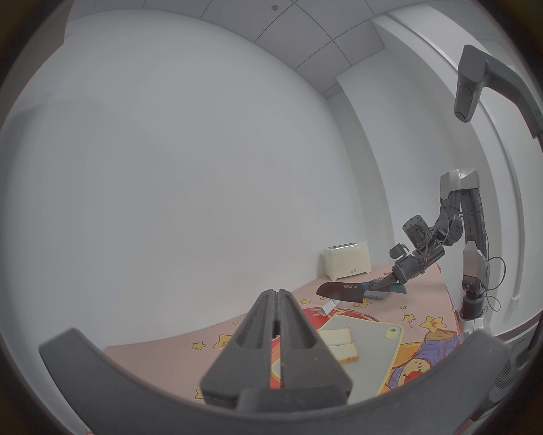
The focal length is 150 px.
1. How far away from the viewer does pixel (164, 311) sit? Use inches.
12.5
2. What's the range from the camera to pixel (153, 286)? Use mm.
316
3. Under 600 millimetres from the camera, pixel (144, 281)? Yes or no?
Yes.
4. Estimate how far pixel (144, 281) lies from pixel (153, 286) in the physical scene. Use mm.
27
